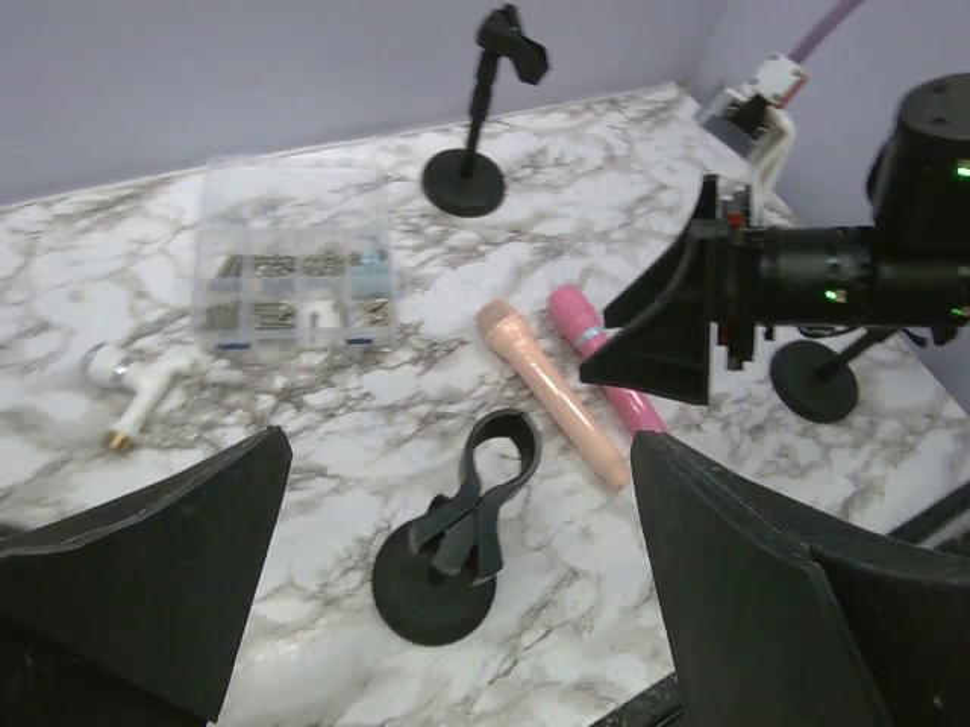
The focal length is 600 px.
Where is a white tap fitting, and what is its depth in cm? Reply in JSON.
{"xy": [112, 367], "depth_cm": 53.3}
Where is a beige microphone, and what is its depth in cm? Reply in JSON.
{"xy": [503, 326], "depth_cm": 62.0}
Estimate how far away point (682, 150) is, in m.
0.89
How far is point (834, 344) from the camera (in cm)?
75.6
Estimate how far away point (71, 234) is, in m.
0.63
